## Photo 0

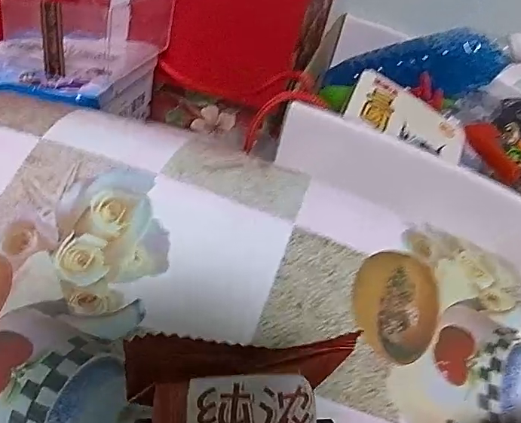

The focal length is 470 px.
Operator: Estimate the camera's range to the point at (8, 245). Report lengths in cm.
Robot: 16.9 centimeters.
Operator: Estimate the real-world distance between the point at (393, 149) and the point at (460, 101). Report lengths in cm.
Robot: 25.1 centimeters.
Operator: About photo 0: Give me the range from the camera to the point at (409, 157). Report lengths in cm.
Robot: 24.3 centimeters.
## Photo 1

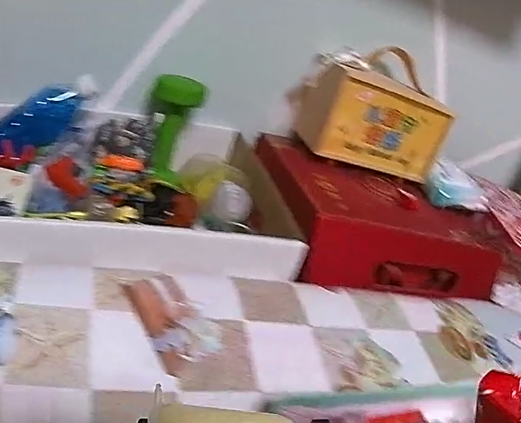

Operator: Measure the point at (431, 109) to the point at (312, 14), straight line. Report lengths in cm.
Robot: 22.0 centimeters.
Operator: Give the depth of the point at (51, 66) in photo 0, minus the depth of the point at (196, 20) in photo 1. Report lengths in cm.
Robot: -32.0 centimeters.
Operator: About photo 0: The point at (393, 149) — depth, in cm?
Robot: 24.5 centimeters.
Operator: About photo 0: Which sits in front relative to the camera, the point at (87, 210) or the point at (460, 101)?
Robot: The point at (87, 210).
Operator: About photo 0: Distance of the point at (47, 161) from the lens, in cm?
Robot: 19.5 centimeters.
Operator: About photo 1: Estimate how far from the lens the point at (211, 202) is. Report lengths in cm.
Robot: 50.7 centimeters.
